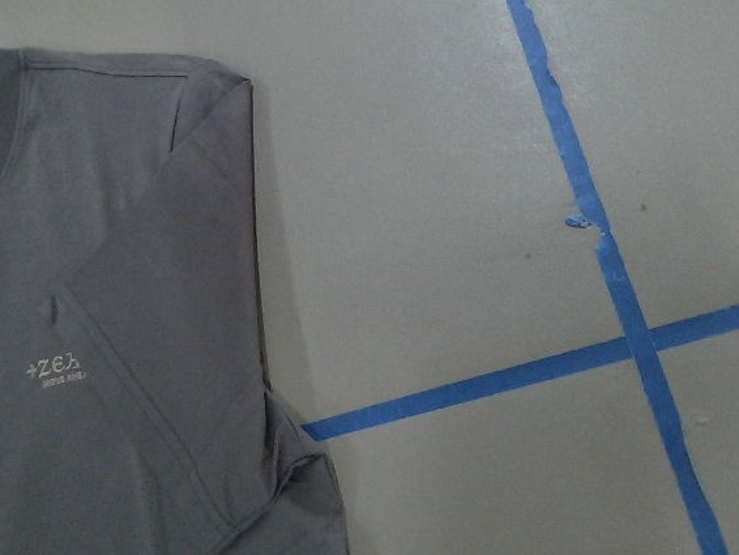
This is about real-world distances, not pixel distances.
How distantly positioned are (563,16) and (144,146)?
0.244m

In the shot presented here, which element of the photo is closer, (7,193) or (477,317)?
(477,317)

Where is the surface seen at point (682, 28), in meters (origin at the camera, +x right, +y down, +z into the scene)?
(0.147, -0.117, 0.280)

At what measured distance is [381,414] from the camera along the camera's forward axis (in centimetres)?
29.8

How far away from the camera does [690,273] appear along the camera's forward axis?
0.875 ft

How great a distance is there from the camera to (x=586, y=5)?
294 mm

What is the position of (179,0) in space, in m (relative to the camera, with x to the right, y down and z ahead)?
(-0.116, -0.169, 0.365)

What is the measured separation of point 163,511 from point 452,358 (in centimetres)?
17.3

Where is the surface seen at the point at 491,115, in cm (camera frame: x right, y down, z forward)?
(6.1, -8.1, 30.1)

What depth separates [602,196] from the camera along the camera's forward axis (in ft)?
0.922

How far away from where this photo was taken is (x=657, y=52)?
0.924 feet

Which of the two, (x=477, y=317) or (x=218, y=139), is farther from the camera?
(x=218, y=139)

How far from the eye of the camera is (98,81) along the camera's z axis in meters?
0.374

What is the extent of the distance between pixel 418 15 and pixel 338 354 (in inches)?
7.26

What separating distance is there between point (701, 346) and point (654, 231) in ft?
0.176

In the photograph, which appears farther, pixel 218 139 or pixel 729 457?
pixel 218 139

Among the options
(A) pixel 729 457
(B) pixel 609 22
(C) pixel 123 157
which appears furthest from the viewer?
(C) pixel 123 157

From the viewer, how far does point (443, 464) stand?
28.7 centimetres

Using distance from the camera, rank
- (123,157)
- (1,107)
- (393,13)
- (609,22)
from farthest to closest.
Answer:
(1,107) → (123,157) → (393,13) → (609,22)

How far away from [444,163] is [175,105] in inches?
6.60

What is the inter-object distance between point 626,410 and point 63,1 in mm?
414

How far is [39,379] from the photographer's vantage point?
35.5 cm

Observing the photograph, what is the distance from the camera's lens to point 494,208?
0.966 ft
